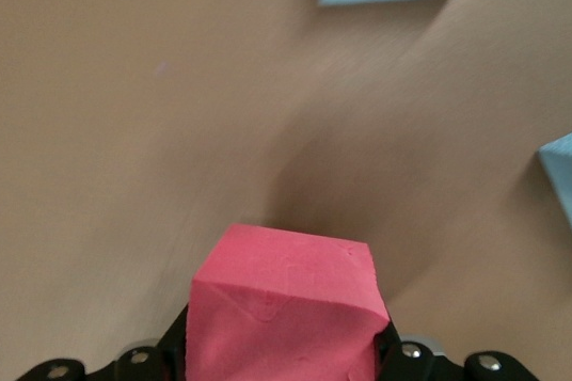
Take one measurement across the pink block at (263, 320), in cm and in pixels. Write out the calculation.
Actual size ≈ 5.9 cm
Endpoints: (188, 319), (386, 324)
Apparent size = √((386 - 188)² + (324 - 319)²) = 198 px
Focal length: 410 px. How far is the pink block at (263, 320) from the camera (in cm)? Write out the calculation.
Distance from the camera = focal length × actual size / apparent size = 410 × 5.9 / 198 = 12.2 cm
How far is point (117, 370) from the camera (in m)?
0.106
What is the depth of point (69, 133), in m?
0.202
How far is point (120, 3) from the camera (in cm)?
19.3
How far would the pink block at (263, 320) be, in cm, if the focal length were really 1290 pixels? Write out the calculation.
Distance from the camera = focal length × actual size / apparent size = 1290 × 5.9 / 198 = 38.4 cm
